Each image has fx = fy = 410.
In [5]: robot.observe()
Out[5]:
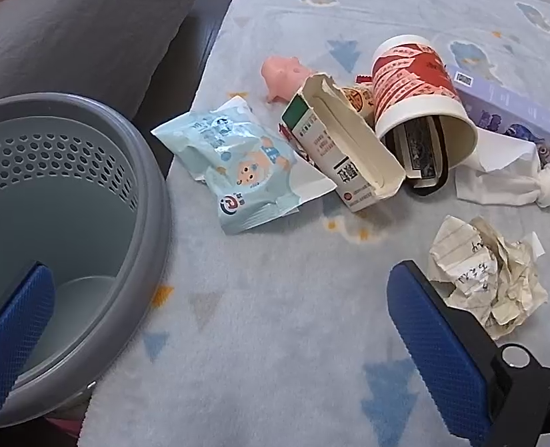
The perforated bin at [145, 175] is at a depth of twenty-four centimetres.
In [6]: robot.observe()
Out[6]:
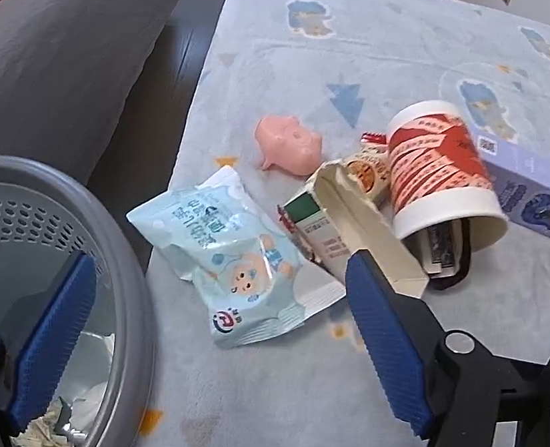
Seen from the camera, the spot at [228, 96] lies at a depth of thirty-two centimetres.
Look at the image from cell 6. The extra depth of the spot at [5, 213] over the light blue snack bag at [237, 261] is six centimetres.
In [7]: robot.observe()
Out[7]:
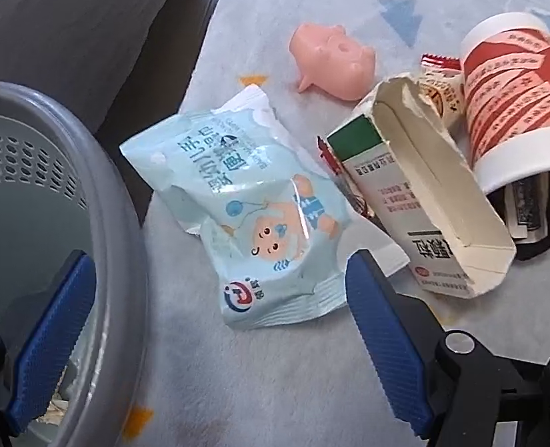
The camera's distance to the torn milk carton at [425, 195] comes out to thirteen centimetres.
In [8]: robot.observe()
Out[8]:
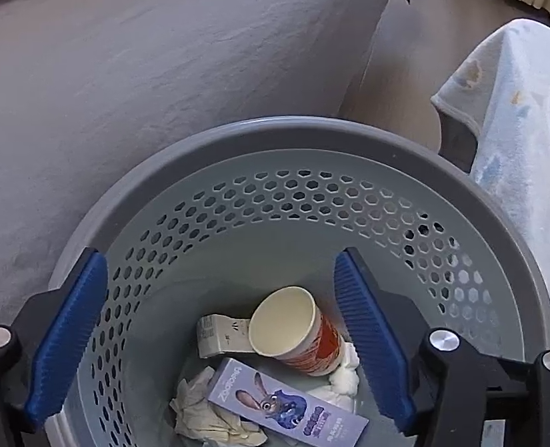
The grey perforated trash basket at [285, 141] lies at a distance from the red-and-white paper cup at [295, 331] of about eighteen centimetres.
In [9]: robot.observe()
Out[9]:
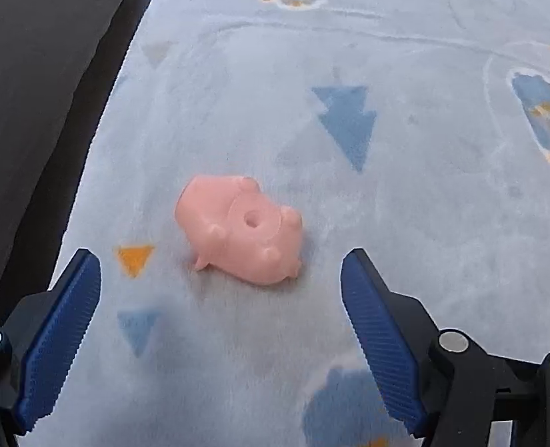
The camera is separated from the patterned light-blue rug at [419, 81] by twenty-two centimetres.
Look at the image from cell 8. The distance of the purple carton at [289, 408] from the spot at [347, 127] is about twenty-four centimetres.
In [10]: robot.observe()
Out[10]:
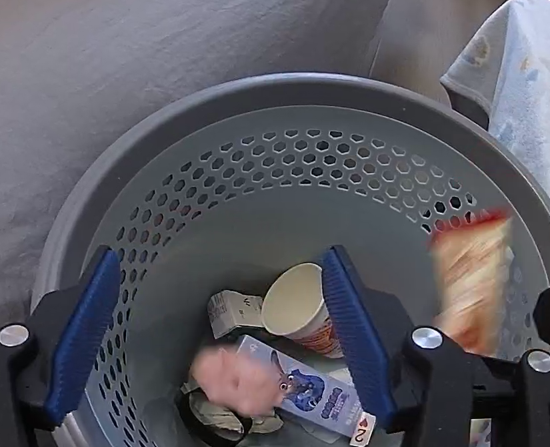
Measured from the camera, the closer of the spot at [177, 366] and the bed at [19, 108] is the bed at [19, 108].
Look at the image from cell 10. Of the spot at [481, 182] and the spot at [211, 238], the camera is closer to the spot at [481, 182].
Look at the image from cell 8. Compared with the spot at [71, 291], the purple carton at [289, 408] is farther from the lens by twenty-five centimetres.
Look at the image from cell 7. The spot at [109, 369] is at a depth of thirteen centimetres.
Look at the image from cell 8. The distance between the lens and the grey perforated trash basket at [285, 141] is twenty-five centimetres.
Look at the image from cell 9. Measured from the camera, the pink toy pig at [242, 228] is fourteen centimetres away.
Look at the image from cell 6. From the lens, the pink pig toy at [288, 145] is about twenty-six centimetres away.
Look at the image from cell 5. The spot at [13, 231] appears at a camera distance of thirty-seven centimetres.
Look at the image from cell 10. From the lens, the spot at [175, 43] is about twenty-five centimetres away.
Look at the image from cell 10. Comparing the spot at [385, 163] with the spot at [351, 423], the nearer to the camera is the spot at [385, 163].
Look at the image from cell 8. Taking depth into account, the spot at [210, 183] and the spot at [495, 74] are forty-three centimetres apart.
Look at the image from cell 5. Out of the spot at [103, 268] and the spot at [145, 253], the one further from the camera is the spot at [103, 268].
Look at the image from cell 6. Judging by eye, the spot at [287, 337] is twenty-two centimetres from the camera.
